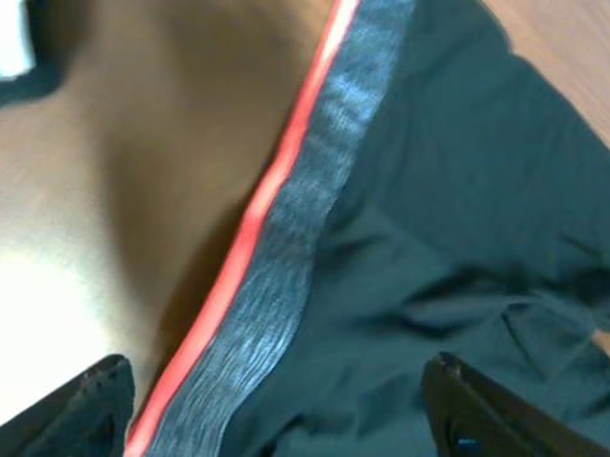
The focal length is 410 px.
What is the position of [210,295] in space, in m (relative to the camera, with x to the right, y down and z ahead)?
(-0.051, 0.036, 0.220)

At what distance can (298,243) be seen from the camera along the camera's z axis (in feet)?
0.80

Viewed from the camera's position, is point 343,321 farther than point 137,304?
Yes

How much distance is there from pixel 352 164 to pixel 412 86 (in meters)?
0.07

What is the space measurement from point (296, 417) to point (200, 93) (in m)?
0.19

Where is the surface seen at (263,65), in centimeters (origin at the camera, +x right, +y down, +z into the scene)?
(-2.4, -9.3, 23.3)

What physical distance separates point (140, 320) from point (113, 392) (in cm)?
12.4

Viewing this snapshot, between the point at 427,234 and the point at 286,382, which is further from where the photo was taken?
the point at 427,234

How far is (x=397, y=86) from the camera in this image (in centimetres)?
27.4

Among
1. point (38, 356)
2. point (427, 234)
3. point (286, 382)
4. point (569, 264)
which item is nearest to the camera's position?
point (38, 356)

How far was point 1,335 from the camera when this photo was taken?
179 mm

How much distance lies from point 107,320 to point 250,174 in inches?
4.20

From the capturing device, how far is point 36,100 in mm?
183

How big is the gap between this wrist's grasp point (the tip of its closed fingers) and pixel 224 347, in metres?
0.13

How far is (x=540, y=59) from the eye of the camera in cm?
33.7

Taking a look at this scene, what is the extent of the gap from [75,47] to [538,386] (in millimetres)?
397

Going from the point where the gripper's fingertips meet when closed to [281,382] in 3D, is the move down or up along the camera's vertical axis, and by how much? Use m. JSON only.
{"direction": "down", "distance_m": 0.057}

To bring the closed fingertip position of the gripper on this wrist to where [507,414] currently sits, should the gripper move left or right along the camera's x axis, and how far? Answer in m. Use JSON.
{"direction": "right", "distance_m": 0.041}

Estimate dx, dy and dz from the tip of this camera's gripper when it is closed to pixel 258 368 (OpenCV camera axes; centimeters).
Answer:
(-1.9, 4.4, 13.4)

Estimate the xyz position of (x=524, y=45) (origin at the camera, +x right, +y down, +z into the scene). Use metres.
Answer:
(0.169, -0.142, 0.328)

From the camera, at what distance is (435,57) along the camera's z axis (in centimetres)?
28.8

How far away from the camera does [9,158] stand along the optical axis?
0.18m

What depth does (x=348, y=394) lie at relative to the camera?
263mm

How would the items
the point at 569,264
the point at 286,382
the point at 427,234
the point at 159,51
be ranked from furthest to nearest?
the point at 569,264
the point at 427,234
the point at 286,382
the point at 159,51

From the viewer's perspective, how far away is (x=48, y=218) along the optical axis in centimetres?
18.6

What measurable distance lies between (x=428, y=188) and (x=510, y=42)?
138 millimetres
